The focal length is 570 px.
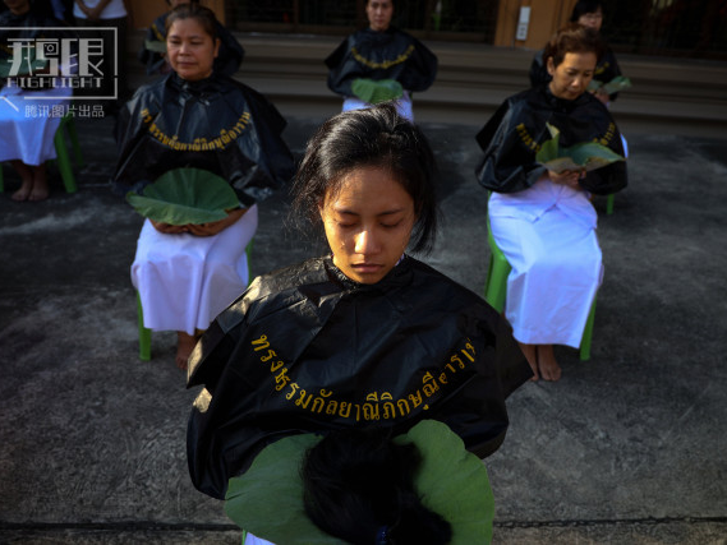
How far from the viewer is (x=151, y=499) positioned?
2031 millimetres

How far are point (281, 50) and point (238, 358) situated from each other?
591 cm

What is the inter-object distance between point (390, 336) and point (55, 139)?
4.12 meters

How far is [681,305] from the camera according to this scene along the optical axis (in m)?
3.37

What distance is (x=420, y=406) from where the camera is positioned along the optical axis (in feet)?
4.61

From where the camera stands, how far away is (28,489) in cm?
206

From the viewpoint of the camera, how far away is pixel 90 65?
18.2ft

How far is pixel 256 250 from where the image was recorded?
3826mm

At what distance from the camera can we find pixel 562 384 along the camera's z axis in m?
2.70

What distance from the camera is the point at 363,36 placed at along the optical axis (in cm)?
481

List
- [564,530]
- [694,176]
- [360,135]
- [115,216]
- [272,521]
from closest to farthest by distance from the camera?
[272,521]
[360,135]
[564,530]
[115,216]
[694,176]

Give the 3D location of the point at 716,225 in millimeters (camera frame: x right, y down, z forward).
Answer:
(2770, -371, 4473)

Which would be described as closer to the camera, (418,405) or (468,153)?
(418,405)

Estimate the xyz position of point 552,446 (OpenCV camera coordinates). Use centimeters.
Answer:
(77, 71, 233)

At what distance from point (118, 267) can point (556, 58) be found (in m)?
2.76

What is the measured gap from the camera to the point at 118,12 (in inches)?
237

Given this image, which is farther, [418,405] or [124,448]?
[124,448]

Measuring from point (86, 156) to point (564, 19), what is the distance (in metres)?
5.37

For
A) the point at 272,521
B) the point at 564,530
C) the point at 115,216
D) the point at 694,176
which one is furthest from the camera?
the point at 694,176

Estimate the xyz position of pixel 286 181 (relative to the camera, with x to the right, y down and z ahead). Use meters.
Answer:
(-0.37, -0.44, 2.76)

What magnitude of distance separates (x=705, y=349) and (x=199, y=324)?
256cm

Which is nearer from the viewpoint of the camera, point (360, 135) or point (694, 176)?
point (360, 135)

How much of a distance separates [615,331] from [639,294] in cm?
52
